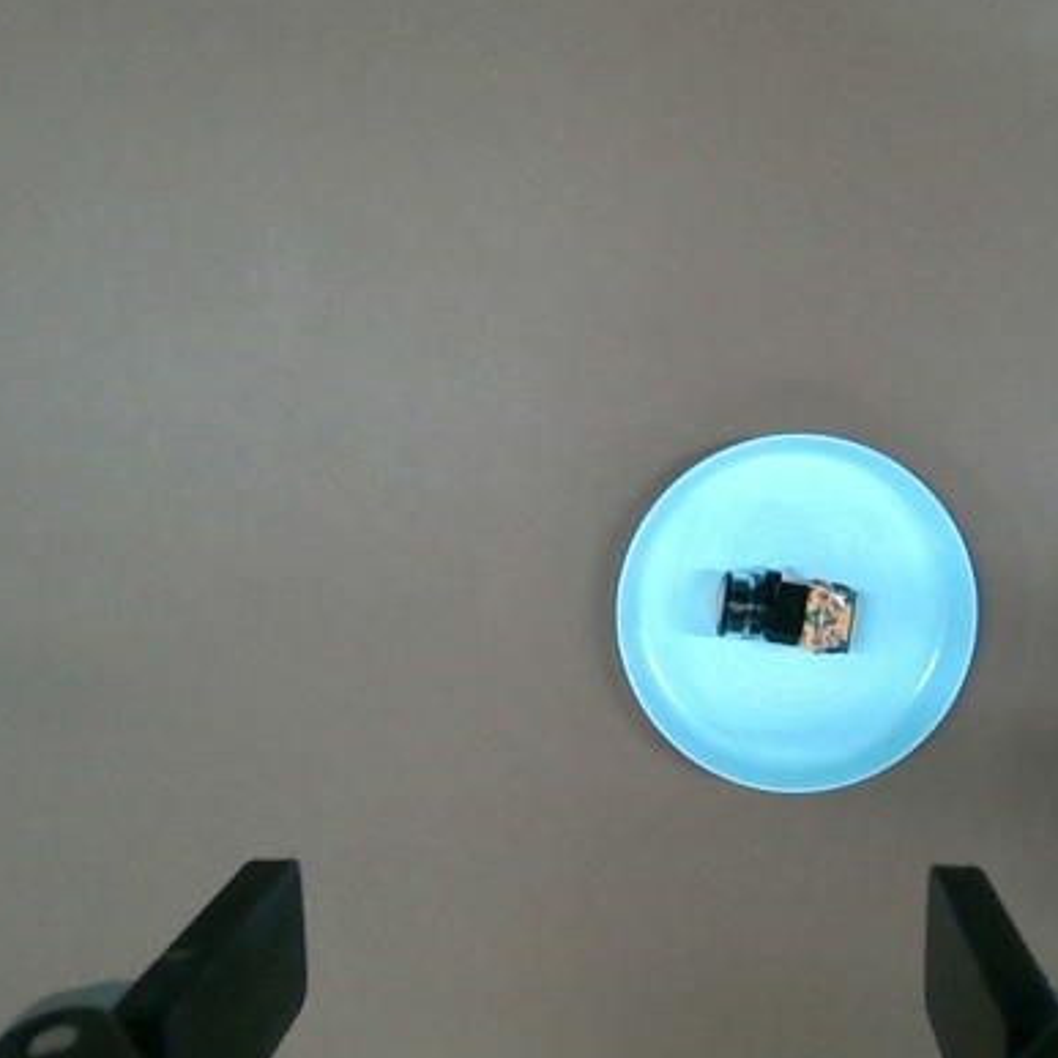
**check: width of the blue plate @ x=821, y=509 < 40 centimetres?**
yes

**How much distance separates the camera from the blue plate @ x=821, y=509? (Unit: centimetres)**
55.9

